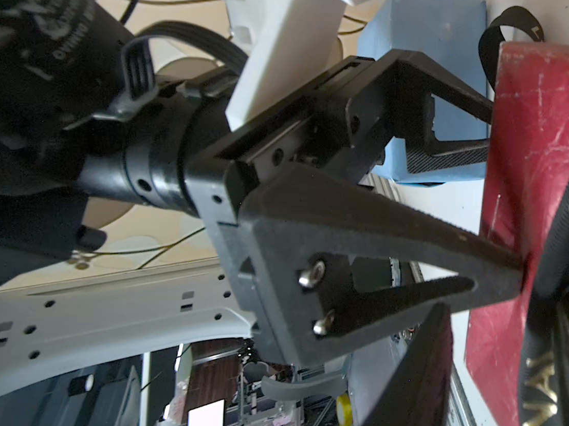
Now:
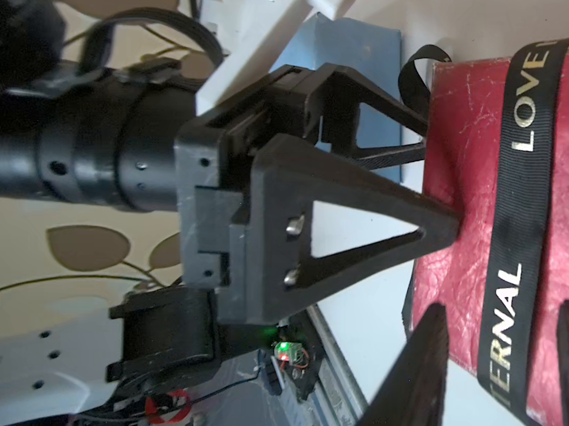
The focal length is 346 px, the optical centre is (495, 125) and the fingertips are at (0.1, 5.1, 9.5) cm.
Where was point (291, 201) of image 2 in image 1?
[294, 253]
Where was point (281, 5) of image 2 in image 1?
out of view
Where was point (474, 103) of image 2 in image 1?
[546, 122]
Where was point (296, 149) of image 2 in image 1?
[301, 187]
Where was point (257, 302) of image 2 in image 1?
[290, 348]
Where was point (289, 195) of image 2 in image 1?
[289, 246]
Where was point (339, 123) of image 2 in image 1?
[408, 118]
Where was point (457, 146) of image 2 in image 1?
[521, 175]
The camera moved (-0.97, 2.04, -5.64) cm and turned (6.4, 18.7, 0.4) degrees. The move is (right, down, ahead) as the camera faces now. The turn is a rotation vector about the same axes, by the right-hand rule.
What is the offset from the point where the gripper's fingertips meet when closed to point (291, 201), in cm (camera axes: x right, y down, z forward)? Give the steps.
Match in image 1: (294, 253)
Lens distortion: small
Without the rotation = (294, 253) rotated by (-6.4, -18.7, -0.4) degrees = (78, 353)
Parallax in x = 78 - 291 = -213 px
Pixels from centre = 78 - 495 = -417 px
Depth = (focal length * move right - pixels from centre * move ahead) / parallax = (346 * (-0.97) - (-417) * (-5.64)) / (-213) = (-335.62 - 2351.88) / (-213) = -2687.5 / (-213) = 12.6 cm
Right of the camera ≈ -7.5 cm
Down from the camera ≈ 2.6 cm
Offset = (right, down, depth) - fingertips = (-7.5, 2.6, 12.6) - (0.1, 5.1, 9.5) = (-7.6, -2.5, 3.1) cm
Between the fingers? no
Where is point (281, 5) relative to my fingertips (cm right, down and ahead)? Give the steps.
Match in image 1: out of view, so can't triangulate
Estimated depth ≈ 14.0 cm
Right of the camera ≈ -8.7 cm
Down from the camera ≈ -4.5 cm
Offset = (right, down, depth) - fingertips = (-8.7, -4.5, 14.0) - (0.1, 5.1, 9.5) = (-8.8, -9.6, 4.5) cm
Between the fingers? no
